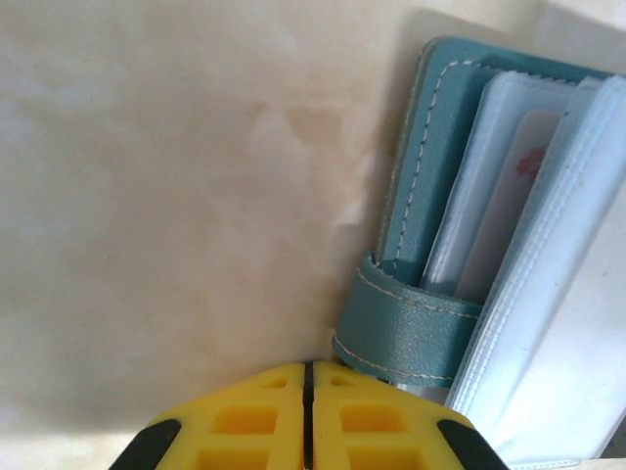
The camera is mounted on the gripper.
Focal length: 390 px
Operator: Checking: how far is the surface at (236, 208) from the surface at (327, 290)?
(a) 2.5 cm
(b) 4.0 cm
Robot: (a)
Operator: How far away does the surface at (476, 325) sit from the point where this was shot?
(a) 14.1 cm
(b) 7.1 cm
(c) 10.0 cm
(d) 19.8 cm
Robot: (b)
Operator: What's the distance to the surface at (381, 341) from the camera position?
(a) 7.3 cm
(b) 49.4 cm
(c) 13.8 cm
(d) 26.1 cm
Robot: (a)
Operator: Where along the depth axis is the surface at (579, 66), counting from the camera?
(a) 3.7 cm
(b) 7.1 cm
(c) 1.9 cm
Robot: (b)
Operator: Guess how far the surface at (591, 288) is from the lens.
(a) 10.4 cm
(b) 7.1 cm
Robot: (b)
